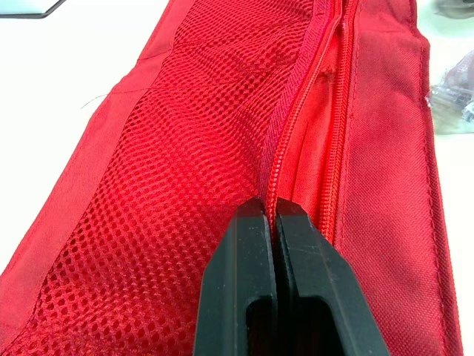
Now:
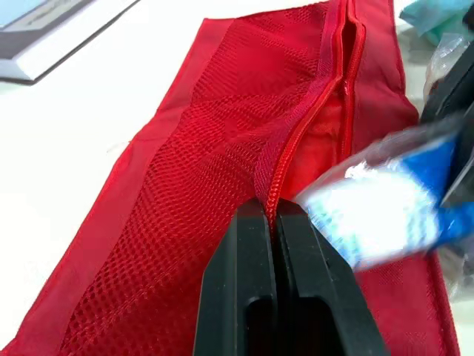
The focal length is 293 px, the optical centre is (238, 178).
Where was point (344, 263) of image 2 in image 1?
on the gripper
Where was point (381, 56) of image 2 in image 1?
out of view
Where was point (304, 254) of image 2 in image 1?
on the gripper
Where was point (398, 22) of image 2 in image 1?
out of view
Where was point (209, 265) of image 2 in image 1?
on the gripper
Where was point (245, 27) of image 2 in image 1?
out of view
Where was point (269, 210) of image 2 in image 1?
on the gripper
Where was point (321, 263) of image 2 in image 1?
on the gripper
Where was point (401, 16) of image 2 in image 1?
out of view
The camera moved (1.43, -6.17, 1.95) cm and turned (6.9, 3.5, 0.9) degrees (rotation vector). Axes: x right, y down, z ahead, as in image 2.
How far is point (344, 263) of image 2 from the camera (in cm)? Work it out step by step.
In image 1: it moves with the camera, so can't triangulate
Estimated depth ≈ 6.4 cm
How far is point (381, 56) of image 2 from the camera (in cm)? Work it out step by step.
In image 1: out of view, so can't triangulate
Estimated depth ≈ 18.2 cm
